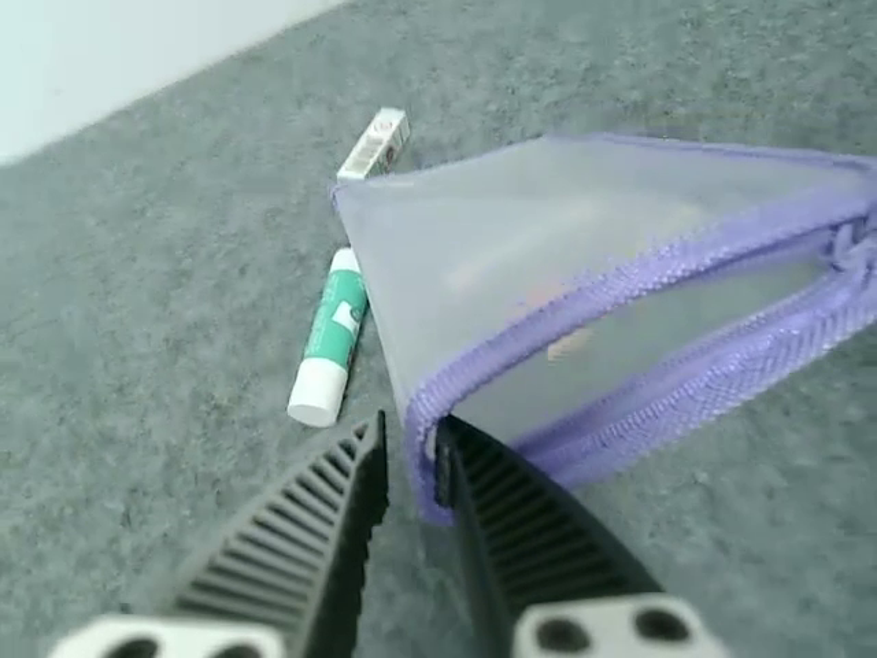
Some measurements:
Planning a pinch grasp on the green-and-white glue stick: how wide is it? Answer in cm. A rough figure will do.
2cm
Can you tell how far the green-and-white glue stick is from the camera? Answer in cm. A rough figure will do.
24cm
